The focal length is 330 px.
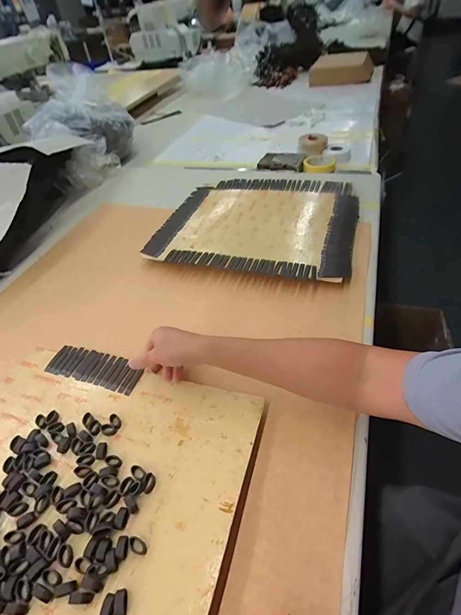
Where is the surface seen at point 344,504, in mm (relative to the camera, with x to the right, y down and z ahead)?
(133, 230, 387)

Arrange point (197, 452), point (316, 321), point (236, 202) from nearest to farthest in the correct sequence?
point (197, 452) < point (316, 321) < point (236, 202)

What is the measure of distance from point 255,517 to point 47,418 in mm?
330

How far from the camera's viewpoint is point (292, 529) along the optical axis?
0.378 metres

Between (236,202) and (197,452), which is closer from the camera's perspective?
(197,452)

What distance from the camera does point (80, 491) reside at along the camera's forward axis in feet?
1.356

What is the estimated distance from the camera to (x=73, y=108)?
1183 mm

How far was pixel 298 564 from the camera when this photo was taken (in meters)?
0.357

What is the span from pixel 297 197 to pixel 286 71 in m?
1.685

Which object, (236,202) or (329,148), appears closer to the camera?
(236,202)

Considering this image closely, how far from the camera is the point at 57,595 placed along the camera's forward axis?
34.6 centimetres

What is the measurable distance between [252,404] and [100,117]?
3.851 ft

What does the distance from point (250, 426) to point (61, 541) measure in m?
0.255

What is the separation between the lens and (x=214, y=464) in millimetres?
424

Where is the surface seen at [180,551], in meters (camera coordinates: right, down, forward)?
(-0.055, 0.268, 0.364)

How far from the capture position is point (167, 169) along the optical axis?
1.231 metres

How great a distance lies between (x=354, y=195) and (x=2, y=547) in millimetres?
980

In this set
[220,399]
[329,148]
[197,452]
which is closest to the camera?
[197,452]

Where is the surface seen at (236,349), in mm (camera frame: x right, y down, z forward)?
(8, 56, 446)

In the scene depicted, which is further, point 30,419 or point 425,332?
point 425,332

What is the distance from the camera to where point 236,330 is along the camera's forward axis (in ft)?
1.992

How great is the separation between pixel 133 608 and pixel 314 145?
1298mm

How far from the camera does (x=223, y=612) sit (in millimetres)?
341
